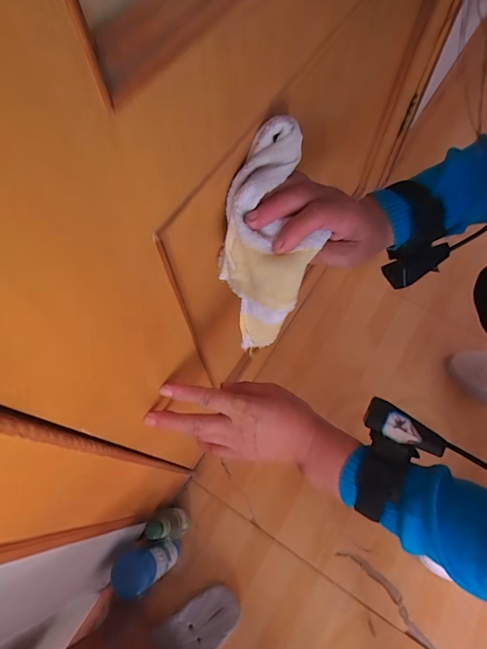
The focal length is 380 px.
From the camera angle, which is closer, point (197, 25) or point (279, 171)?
point (197, 25)

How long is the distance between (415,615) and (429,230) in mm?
705

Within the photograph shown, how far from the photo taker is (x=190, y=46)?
165mm

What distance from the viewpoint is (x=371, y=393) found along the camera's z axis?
836mm

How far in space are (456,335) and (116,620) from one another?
33.31 inches

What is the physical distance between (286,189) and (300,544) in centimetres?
68.2

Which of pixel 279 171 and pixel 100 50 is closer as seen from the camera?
pixel 100 50

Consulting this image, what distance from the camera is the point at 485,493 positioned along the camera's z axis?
12.34 inches

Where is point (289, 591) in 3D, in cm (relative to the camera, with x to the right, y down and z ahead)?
(8.4, 48.8, 70.3)

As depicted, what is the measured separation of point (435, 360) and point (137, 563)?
716 mm

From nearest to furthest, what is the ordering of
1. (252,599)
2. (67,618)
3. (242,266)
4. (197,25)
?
(197,25) → (242,266) → (67,618) → (252,599)

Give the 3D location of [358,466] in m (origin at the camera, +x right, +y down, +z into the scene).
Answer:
(0.101, 0.124, 0.338)

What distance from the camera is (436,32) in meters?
0.641

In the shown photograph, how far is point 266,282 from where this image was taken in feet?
1.022

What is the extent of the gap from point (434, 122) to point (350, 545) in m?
1.255

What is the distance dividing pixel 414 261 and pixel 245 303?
0.193 m

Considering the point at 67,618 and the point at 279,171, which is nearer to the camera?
the point at 279,171

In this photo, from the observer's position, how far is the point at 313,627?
687 mm

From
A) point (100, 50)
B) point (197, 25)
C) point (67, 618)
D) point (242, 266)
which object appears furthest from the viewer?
point (67, 618)

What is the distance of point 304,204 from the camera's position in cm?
30.9

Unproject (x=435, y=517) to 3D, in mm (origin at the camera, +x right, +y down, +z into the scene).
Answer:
(148, 149, 297)

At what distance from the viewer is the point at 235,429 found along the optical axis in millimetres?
371

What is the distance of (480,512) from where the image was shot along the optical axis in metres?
0.295
